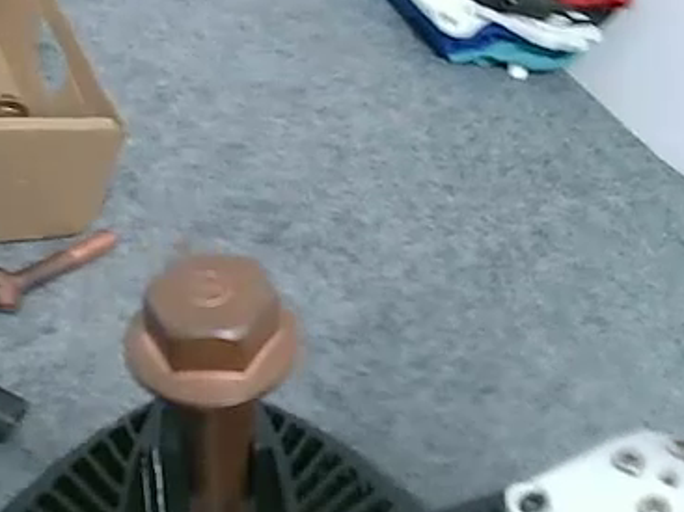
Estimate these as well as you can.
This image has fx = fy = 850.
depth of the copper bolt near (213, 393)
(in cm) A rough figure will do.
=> 10 cm from the camera.
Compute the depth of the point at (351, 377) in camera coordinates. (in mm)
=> Maybe 367 mm.
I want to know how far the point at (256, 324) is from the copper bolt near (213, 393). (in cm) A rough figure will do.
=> They're about 1 cm apart.
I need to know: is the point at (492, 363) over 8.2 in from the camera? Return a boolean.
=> true
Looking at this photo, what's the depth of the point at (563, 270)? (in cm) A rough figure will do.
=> I'd estimate 51 cm.
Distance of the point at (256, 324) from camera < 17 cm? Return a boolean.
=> true
